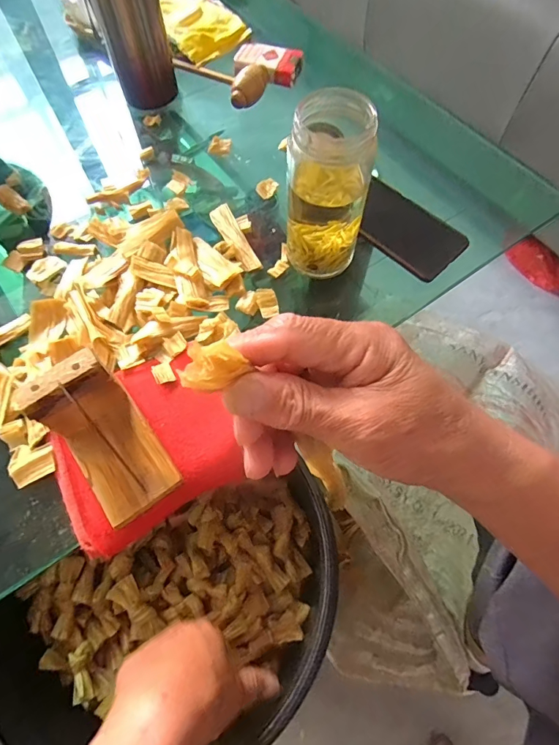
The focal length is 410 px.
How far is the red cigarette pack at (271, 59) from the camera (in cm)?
55.4
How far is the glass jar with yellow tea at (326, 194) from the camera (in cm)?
36.4
